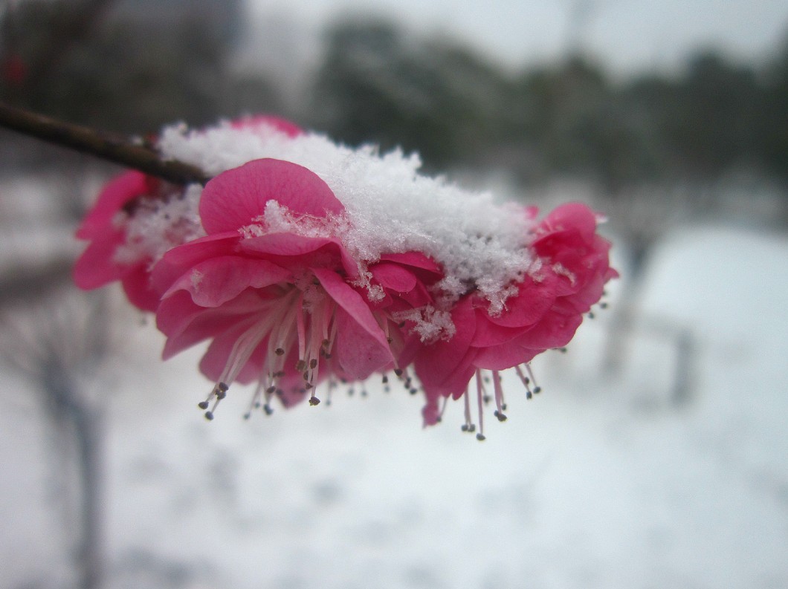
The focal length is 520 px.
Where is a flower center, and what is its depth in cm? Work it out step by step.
Position in the image: (283, 347)
Edge pixels: (210, 419), (325, 293)
Size in pixels = sqrt((325 - 210)^2 + (419 - 293)^2) = 171 px
Real size: about 2.0 cm
Distance = focal length * real size / size in pixels = 520 * 2.0 / 171 = 6.1 cm
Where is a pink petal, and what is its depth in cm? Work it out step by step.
Position in the image: (261, 189)
Edge pixels: (201, 201), (327, 186)
Size in pixels = sqrt((327 - 201)^2 + (201 - 186)^2) = 127 px
Real size: about 1.2 cm
Distance = focal length * real size / size in pixels = 520 * 1.2 / 127 = 4.9 cm
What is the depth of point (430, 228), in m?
0.056
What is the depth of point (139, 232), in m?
0.061
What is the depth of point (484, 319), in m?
0.054
